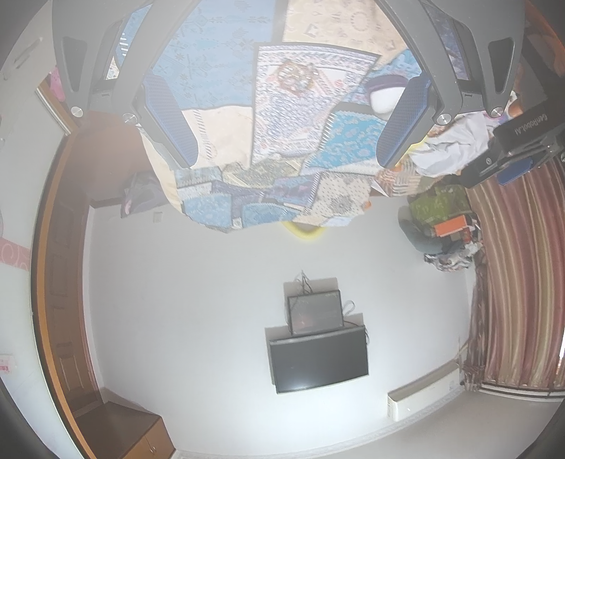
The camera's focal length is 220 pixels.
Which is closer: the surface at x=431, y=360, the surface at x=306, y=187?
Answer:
the surface at x=306, y=187
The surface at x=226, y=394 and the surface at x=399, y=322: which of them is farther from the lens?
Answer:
the surface at x=399, y=322
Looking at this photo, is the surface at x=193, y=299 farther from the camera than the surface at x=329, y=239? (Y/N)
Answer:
N
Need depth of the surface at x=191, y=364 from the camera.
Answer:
4.3 ft
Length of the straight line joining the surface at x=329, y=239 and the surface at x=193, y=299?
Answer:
3.8 ft
